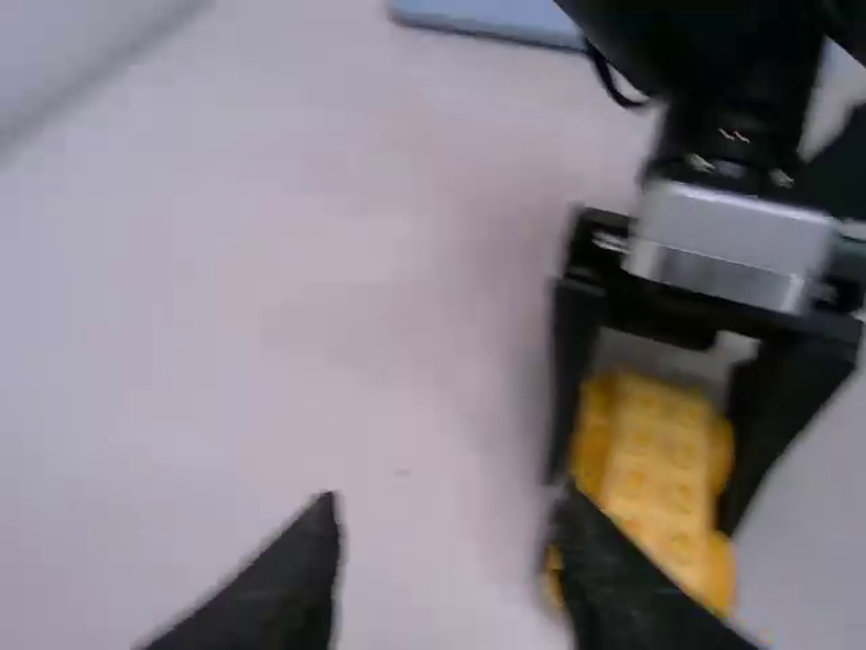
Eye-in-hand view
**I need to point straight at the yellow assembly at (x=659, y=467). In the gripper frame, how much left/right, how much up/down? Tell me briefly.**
Move the gripper 0.077m right and 0.056m down.

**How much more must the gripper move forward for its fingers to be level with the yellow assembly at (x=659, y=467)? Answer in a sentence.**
The forward offset of the yellow assembly at (x=659, y=467) from the gripper's fingertips along the gripper's pointing direction is 0.079m.

